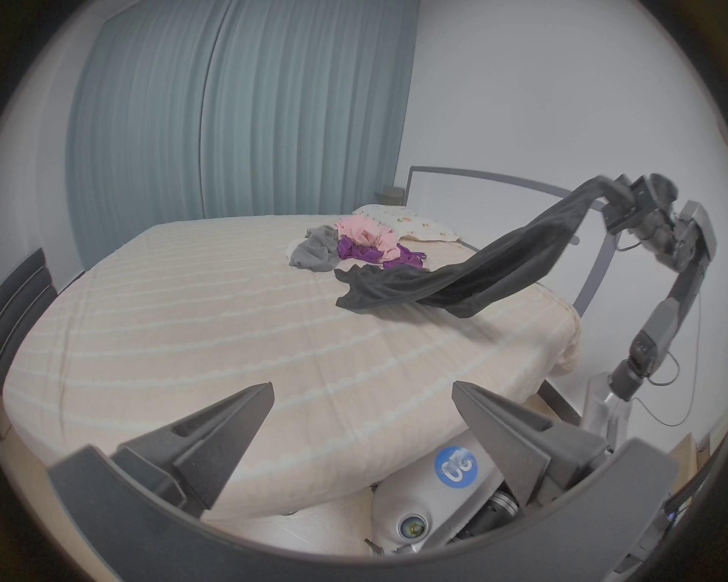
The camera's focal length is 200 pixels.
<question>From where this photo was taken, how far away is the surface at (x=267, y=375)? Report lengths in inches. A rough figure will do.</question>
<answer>It's 11 inches away.</answer>
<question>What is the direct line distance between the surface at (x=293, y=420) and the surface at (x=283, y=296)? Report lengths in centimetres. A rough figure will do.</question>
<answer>It's about 30 centimetres.</answer>
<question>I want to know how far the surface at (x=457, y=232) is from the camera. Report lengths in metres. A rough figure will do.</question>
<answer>It's roughly 1.12 metres from the lens.</answer>
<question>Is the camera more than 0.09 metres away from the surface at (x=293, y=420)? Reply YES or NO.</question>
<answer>YES</answer>
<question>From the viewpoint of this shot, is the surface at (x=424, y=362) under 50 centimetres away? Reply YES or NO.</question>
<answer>YES</answer>
